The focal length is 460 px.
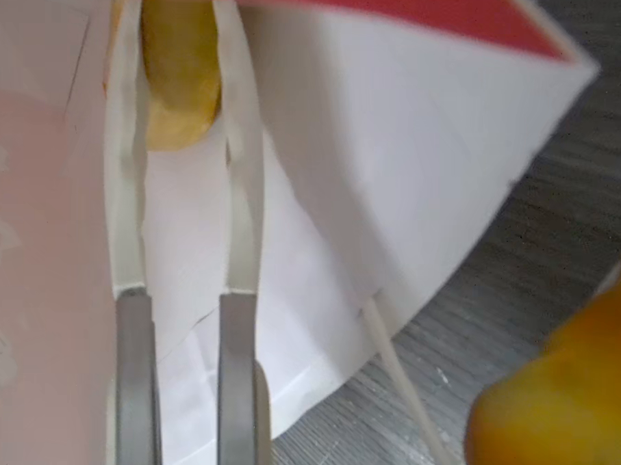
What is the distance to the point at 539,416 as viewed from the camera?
79 millimetres

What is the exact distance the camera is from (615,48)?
12.4 cm

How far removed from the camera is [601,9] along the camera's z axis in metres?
0.126

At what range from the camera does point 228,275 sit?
8.8 cm

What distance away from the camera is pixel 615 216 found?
0.400 ft

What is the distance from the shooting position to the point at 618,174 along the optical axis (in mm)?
122
